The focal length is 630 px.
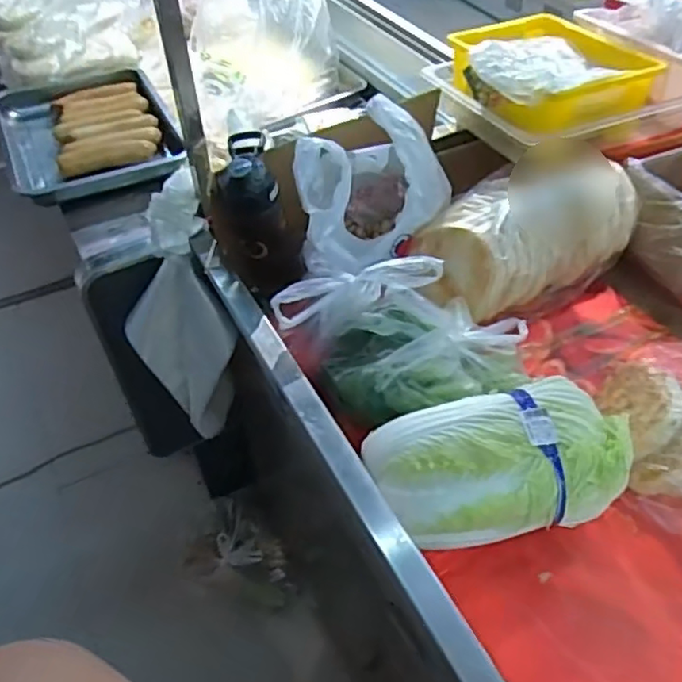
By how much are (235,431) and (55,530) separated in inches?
13.58

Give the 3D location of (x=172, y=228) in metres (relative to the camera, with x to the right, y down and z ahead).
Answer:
(-0.204, -0.136, 0.761)

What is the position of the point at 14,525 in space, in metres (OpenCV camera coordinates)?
(-0.543, 0.307, 1.046)

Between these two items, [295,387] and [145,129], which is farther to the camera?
[145,129]

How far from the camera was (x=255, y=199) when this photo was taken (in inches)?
29.13

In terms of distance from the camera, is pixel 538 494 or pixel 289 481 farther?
pixel 289 481

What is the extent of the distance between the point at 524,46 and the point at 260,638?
106.9cm

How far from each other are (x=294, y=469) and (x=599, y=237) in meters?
0.635

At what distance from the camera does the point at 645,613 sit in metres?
0.587

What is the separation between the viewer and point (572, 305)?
2.748 ft

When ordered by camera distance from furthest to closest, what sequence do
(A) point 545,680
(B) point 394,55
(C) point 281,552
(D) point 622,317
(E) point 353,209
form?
(B) point 394,55 → (C) point 281,552 → (E) point 353,209 → (D) point 622,317 → (A) point 545,680

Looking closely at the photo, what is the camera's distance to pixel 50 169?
985 millimetres

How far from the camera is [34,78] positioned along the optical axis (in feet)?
3.589

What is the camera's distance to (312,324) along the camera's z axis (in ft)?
2.223

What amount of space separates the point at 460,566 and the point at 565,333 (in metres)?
0.356

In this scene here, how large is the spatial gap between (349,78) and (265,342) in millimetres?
1179

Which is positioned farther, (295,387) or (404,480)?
(295,387)

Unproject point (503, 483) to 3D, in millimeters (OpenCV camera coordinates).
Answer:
(143, 125, 553)

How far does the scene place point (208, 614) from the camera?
107.8 cm

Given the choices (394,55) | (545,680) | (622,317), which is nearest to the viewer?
(545,680)

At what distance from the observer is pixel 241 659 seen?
1.067 meters

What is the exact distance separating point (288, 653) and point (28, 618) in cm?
41.9

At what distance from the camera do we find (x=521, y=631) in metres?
0.579
